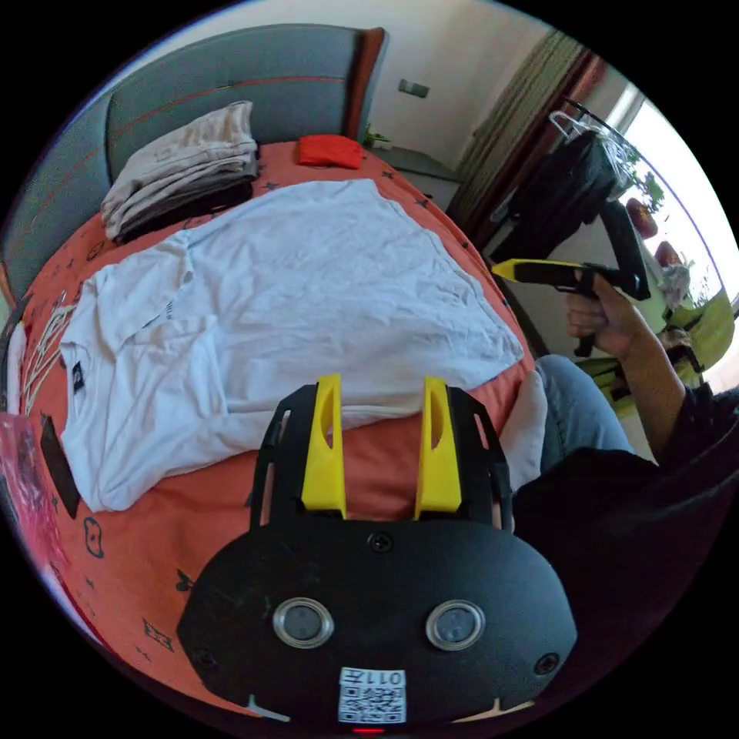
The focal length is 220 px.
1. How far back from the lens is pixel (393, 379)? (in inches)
approximately 9.7 inches
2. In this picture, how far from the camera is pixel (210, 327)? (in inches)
approximately 8.3 inches
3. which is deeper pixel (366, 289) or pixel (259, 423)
pixel (366, 289)
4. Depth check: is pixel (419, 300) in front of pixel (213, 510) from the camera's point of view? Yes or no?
no
